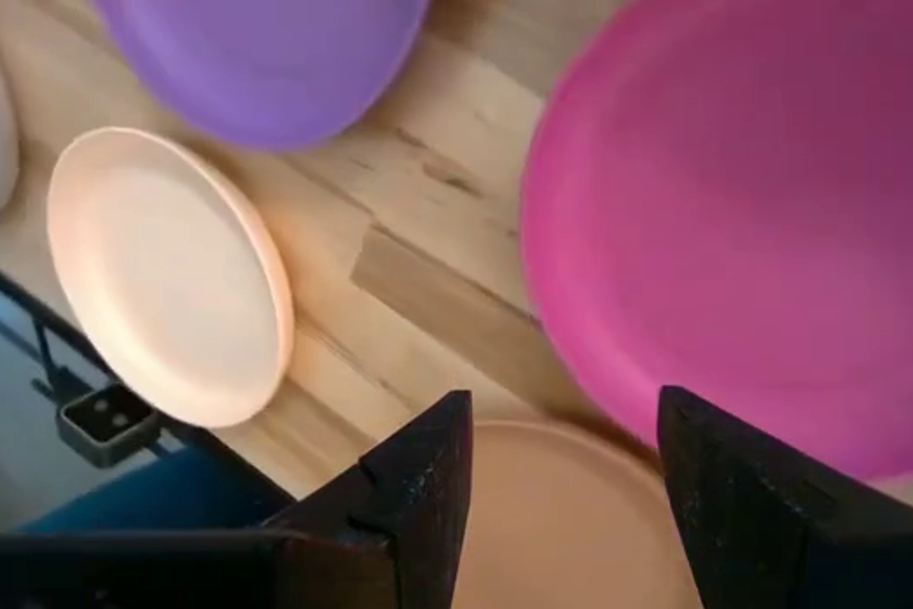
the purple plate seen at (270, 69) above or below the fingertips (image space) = above
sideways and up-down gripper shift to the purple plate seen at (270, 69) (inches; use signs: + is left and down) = 5.1, -2.8
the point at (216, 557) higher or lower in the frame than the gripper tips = lower
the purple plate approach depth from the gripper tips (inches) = 7.9
